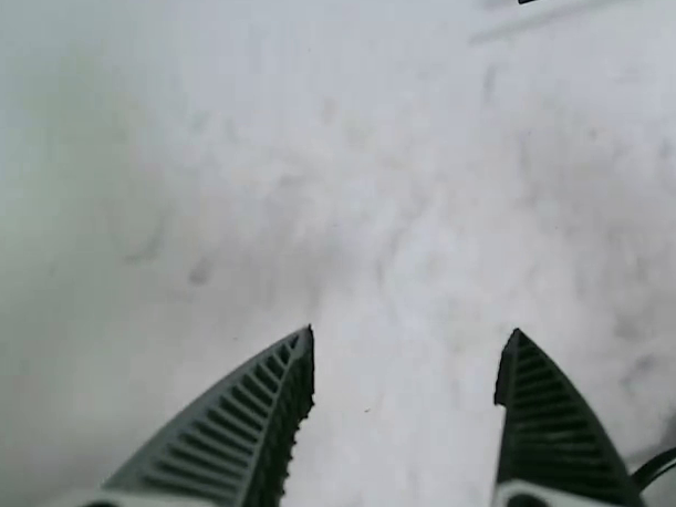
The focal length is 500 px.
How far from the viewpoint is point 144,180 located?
179 mm

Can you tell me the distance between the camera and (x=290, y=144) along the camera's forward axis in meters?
0.179

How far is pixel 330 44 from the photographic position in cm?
18.0

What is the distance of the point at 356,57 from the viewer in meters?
0.180

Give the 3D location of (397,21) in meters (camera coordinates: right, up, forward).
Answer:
(0.021, 0.083, 0.180)

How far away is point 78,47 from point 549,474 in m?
0.197

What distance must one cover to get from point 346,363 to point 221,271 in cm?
5.4

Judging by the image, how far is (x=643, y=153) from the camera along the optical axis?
0.177 metres

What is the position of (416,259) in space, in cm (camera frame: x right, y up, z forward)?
(2.7, -0.2, 17.6)

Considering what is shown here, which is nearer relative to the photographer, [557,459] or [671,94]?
[557,459]

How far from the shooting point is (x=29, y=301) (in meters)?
0.178

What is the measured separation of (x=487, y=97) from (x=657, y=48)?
0.206 feet

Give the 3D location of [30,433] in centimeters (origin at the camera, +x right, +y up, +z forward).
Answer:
(-10.6, -6.2, 17.4)

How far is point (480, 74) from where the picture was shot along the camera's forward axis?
0.179 metres

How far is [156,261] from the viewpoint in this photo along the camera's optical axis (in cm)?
17.8

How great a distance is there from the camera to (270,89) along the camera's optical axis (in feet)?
0.591

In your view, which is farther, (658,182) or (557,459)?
(658,182)

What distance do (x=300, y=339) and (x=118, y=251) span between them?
0.092 meters

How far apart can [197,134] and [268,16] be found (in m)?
0.050

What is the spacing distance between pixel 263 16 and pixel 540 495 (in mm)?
171

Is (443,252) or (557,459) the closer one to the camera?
(557,459)
